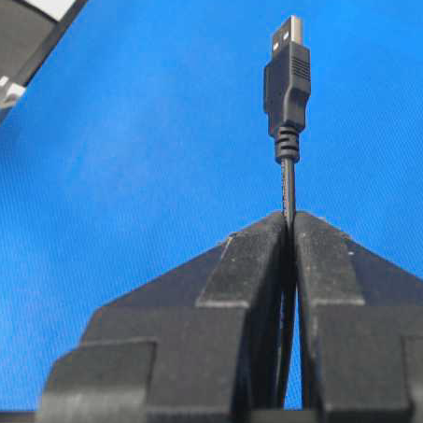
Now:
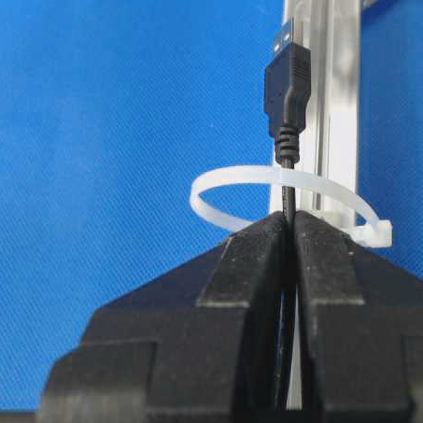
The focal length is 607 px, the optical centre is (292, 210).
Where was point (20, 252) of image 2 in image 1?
hidden
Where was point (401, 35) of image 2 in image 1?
out of view
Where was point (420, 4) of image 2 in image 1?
out of view
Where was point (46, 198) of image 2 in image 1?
hidden
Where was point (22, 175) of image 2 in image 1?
hidden
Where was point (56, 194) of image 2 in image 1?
hidden
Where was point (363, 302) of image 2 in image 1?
on the gripper
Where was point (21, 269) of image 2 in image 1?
hidden
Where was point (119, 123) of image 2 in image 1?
out of view
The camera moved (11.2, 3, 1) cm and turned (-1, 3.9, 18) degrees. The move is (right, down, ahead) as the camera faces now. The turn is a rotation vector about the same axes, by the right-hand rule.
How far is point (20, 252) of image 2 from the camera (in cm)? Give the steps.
In image 1: hidden, so can't triangulate
Estimated depth ≈ 22.6 cm
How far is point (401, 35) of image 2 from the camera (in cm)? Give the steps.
In image 1: out of view, so can't triangulate
Estimated depth ≈ 26.2 cm
